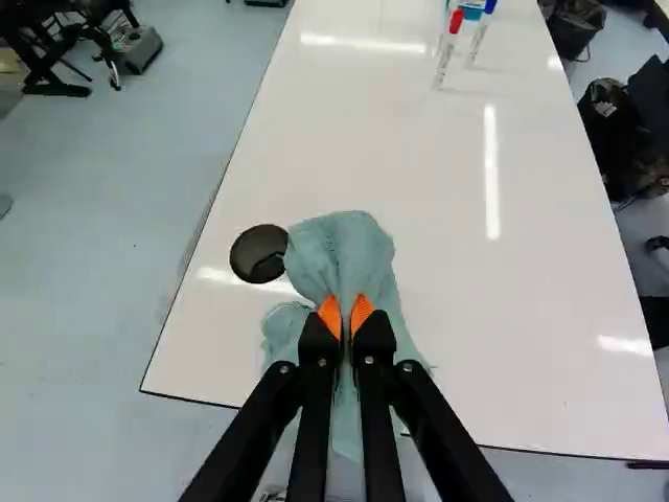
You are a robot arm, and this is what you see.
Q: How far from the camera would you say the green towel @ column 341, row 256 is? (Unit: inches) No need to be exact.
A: The green towel @ column 341, row 256 sits about 8 in away.
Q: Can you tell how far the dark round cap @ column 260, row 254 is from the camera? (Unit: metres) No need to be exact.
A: It's 0.33 m away.
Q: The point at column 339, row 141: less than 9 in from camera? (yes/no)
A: no
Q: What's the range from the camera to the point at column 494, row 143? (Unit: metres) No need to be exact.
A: I'd estimate 0.42 m.
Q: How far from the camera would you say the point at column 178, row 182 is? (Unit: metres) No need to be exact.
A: It's 1.36 m away.
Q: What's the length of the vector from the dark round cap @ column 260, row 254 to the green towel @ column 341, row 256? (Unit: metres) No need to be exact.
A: My estimate is 0.17 m.
